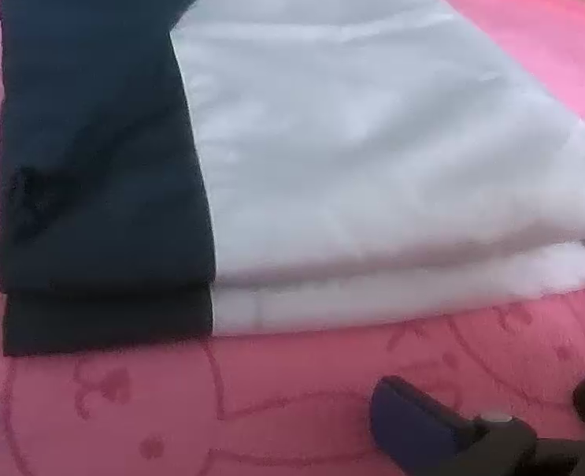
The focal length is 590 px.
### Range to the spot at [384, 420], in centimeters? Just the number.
13.7

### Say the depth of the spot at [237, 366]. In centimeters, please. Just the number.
15.9

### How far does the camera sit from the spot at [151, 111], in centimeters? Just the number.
16.4

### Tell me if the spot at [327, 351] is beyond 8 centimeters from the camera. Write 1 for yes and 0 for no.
1

